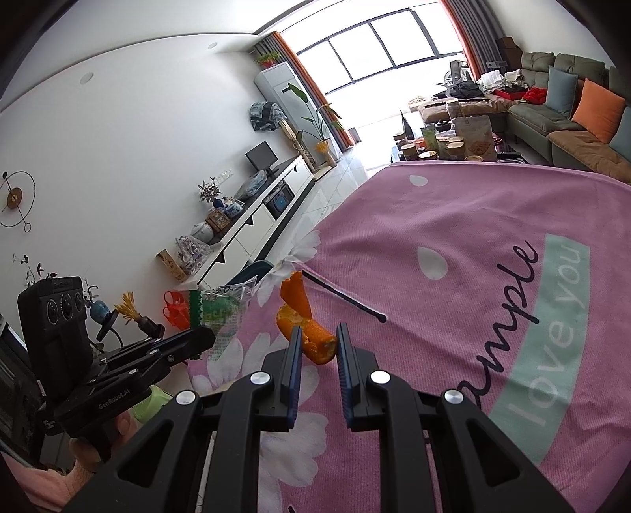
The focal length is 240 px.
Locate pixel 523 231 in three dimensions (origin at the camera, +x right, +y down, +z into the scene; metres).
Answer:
(0.175, -0.035, 0.148)

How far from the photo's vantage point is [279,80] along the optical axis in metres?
2.40

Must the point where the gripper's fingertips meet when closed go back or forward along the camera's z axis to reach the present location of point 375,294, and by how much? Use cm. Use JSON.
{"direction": "forward", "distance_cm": 6.3}

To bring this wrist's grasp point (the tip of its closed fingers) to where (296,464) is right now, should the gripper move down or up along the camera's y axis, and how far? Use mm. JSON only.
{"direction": "down", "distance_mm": 85}

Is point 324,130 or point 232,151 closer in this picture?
point 232,151

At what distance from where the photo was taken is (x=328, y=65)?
3.32 metres

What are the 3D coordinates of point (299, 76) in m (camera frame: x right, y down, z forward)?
(-0.253, -2.726, 2.533)

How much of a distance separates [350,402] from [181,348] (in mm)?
130

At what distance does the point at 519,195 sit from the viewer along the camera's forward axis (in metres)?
0.17

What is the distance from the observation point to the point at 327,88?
366.4cm

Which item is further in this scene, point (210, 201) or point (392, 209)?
point (210, 201)

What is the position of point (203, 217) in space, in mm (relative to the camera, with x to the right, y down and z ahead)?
(-986, -482, 1886)

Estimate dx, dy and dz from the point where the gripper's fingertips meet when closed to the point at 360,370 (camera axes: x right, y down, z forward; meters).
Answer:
(0.014, -0.002, -0.049)

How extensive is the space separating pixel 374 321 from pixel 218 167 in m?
2.37

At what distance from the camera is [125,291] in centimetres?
127.8

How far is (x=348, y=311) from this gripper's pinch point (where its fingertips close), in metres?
0.07

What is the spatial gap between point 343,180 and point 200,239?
1583 mm

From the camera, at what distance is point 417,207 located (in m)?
0.24

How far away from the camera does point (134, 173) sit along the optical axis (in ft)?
4.43

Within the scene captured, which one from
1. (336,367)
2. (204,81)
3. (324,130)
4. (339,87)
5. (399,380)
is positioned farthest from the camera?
(339,87)

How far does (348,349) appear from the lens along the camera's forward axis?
0.09m

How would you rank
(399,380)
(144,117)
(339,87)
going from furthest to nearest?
(339,87) > (144,117) > (399,380)

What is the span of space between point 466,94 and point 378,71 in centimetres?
249.8

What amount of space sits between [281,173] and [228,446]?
8.320 feet

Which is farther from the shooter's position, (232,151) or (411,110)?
(411,110)

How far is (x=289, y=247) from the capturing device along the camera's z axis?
1.93 meters

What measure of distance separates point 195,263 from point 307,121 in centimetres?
234.8
